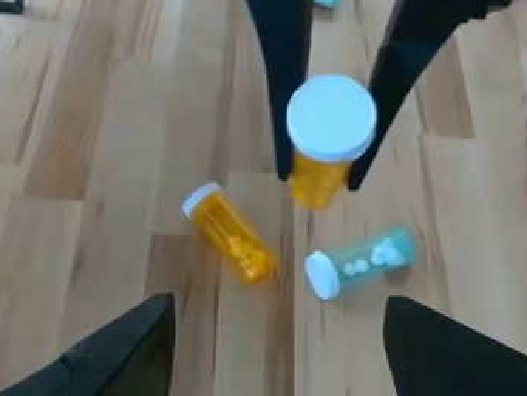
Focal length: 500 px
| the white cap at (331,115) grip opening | 2.6 cm |
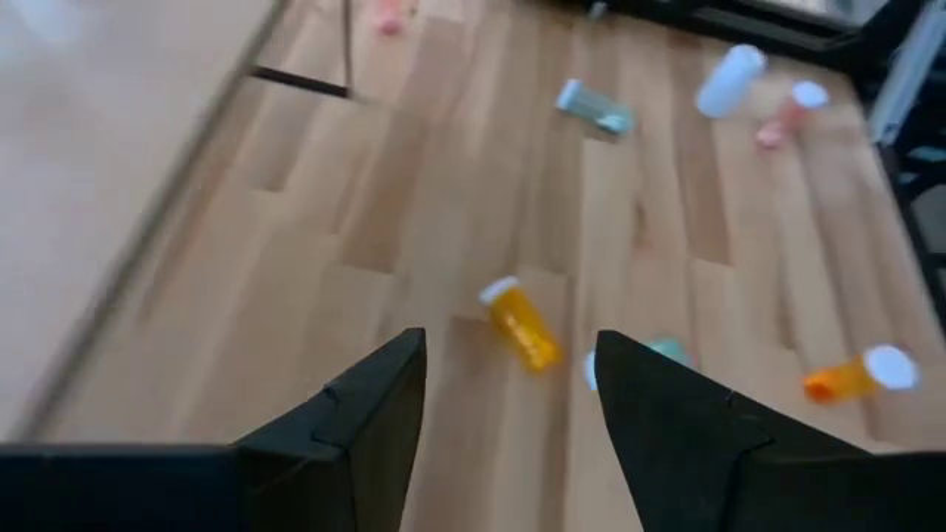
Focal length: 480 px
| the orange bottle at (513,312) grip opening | 2.7 cm |
